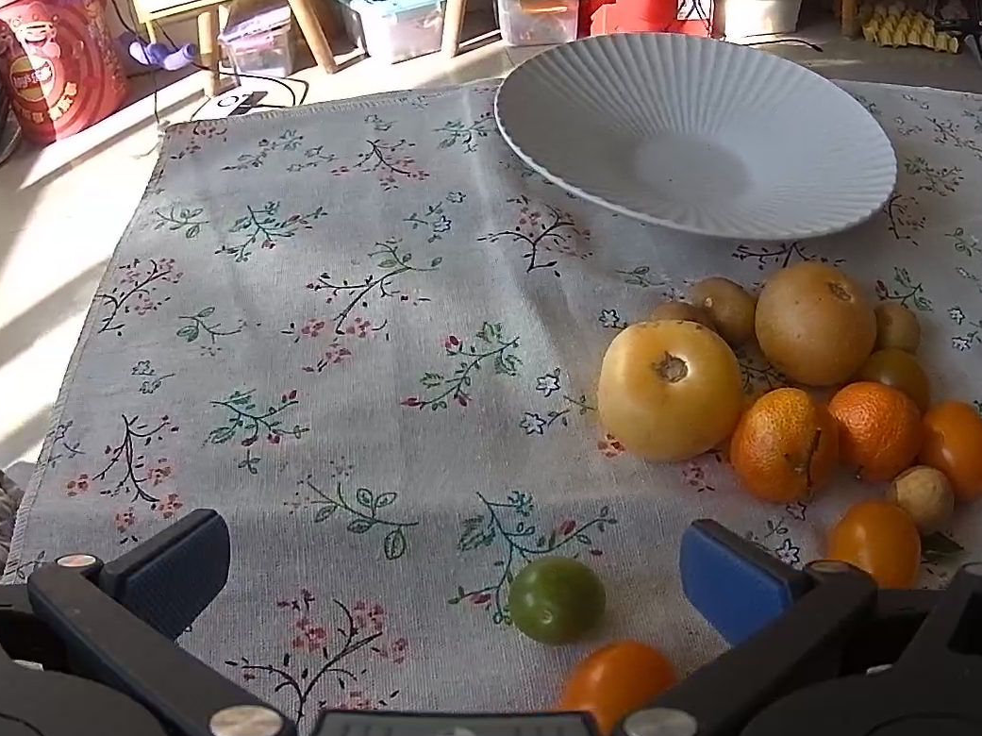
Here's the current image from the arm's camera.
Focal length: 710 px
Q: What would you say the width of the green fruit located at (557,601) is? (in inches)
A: 1.1 inches
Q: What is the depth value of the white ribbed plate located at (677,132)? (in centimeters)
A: Around 36.7 centimeters.
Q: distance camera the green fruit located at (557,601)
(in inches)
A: It's 7.2 inches away.
